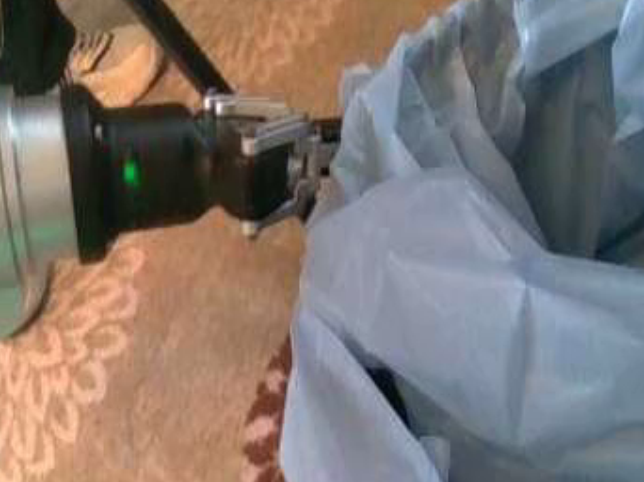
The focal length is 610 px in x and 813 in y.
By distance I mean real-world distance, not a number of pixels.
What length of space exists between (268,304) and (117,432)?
0.189 metres

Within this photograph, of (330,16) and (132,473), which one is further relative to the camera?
(330,16)

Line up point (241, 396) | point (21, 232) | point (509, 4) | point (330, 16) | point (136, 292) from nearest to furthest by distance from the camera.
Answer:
point (21, 232), point (509, 4), point (241, 396), point (136, 292), point (330, 16)

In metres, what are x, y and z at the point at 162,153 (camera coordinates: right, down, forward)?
(-0.078, -0.032, 0.301)

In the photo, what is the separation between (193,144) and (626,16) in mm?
198

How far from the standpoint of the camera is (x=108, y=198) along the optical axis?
0.290m

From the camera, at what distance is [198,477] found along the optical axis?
0.555m

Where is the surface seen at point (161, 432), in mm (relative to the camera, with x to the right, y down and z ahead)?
(-163, 144, 598)

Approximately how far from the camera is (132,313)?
0.697 meters

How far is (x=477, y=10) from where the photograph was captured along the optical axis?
309 mm

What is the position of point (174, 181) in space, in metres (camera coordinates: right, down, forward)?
(-0.074, -0.022, 0.305)

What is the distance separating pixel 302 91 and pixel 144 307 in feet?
0.911

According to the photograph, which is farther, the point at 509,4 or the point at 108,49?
the point at 108,49

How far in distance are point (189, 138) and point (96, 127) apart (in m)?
0.044

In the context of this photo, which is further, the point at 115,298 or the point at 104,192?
the point at 115,298

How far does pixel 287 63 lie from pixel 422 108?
54.4cm

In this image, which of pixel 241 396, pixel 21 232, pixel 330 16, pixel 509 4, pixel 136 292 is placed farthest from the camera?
pixel 330 16

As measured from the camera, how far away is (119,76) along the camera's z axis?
0.898 m

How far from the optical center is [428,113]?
29.2 cm

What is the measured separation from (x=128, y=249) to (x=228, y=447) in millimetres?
285

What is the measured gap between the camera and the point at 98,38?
908mm

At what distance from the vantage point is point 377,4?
2.609ft

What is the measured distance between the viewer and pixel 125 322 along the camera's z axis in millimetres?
694
